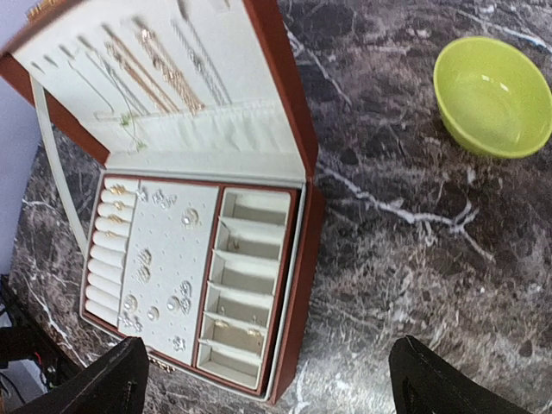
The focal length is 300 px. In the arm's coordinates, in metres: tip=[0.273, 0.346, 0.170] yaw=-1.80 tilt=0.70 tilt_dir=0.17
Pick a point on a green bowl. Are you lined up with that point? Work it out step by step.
Green bowl: pixel (493, 94)
Spot straight below the gripper: (328, 301)
Offset right in the picture ≈ 0.174 m
Offset up in the picture ≈ 0.176 m
Picture right, in the arm's axes = (cos(yaw), sin(yaw)) = (cos(-1.80), sin(-1.80)) = (-0.227, -0.974)
Picture up, in the arm's axes = (-sin(yaw), cos(yaw)) = (0.974, -0.227)
Move = offset right × picture right + offset up × picture up = 0.174 × (-0.227, -0.974) + 0.176 × (0.974, -0.227) = (0.132, -0.209) m
Target = tip + move = (0.273, 0.346) + (0.132, -0.209) = (0.405, 0.137) m
Distance to move = √(0.132² + (-0.209)²) = 0.247 m
Lined up (within 0.02 m)? 0.247 ≥ 0.02, so no
